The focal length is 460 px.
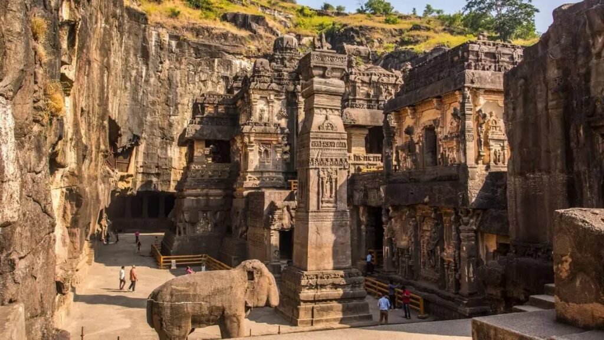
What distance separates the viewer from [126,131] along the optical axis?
85.0 ft

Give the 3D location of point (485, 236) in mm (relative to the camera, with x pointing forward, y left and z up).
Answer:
(12508, -4991, -1802)

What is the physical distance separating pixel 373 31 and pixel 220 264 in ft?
141

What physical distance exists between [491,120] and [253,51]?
101 ft

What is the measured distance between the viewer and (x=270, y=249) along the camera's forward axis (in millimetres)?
17859

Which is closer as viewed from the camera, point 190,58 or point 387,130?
point 387,130

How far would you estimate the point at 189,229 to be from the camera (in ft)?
72.5

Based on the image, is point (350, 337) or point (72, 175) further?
point (72, 175)

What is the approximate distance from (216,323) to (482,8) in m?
55.2

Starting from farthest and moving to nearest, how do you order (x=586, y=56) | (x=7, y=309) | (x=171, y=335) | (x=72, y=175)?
(x=72, y=175) → (x=171, y=335) → (x=586, y=56) → (x=7, y=309)

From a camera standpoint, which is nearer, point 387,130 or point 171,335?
point 171,335

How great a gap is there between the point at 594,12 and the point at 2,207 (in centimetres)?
740

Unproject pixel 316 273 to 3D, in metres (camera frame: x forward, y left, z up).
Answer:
(10.41, -0.33, -2.33)

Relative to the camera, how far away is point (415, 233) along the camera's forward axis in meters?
15.4

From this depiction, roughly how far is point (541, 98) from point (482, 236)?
6.11m

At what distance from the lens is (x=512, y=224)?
25.9 feet

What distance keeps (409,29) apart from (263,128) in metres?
41.1

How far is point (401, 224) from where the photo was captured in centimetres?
1619

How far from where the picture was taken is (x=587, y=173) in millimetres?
6492

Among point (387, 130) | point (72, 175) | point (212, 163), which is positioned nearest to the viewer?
point (72, 175)

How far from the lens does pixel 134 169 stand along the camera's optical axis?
3322cm

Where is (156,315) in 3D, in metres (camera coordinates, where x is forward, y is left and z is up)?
(7.88, 2.49, -2.49)

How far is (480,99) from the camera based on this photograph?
535 inches
